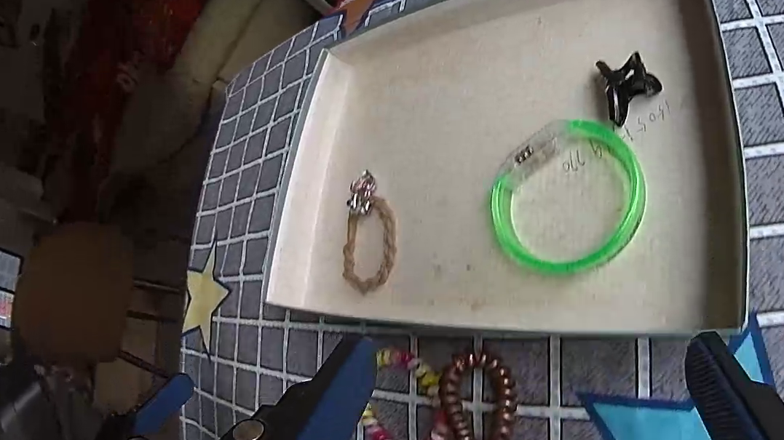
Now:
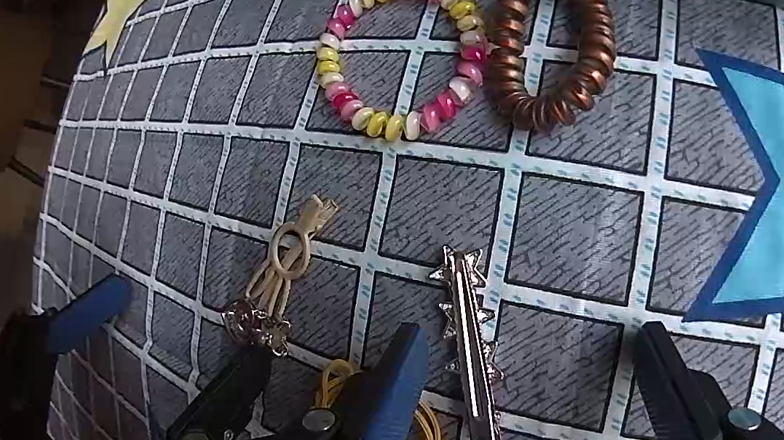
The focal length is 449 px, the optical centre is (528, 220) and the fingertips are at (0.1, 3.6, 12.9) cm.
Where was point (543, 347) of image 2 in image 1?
out of view
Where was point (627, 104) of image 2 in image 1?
[533, 439]
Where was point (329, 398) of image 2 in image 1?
out of view
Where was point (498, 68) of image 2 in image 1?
[455, 428]
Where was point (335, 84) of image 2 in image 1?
[372, 426]
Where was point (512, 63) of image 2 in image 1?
[462, 426]
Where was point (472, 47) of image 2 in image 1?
[439, 410]
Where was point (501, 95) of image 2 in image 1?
out of view
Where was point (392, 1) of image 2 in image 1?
[389, 365]
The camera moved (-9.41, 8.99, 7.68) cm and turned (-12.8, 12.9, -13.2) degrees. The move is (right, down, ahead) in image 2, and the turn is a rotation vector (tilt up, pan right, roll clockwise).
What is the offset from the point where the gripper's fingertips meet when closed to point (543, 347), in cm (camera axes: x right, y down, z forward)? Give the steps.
Match in image 1: out of view, so can't triangulate
Depth by eye ≈ 12.9 cm
Right of the camera ≈ 0.4 cm
Down from the camera ≈ 3.8 cm
Offset = (right, down, depth) - fingertips = (0.4, 3.8, 12.9) - (0.1, 3.6, 12.9) = (0.3, 0.2, 0.0) cm
Between the fingers? yes
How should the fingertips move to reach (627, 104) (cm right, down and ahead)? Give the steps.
Match in image 1: (533, 439)
Lens distortion: large, but it has little effect on this depth
Corrected for the turn = (533, 439) rotated by (12.8, -12.9, 13.2) degrees = (397, 315)
Parallax in x = 397 - 627 = -230 px
Pixels from centre = 397 - 528 = -131 px
Depth = (focal length · move right - pixels from centre · move ahead) / parallax = (449 · (-9.41) - (-131) · 7.68) / (-230) = (-4225.09 - (-1006.08)) / (-230) = -3219.01 / (-230) = 14.0 cm
Right of the camera ≈ 3.2 cm
Down from the camera ≈ -3.8 cm
Offset = (right, down, depth) - fingertips = (3.2, -3.8, 14.0) - (0.1, 3.6, 12.9) = (3.1, -7.4, 1.1) cm
Between the fingers? no
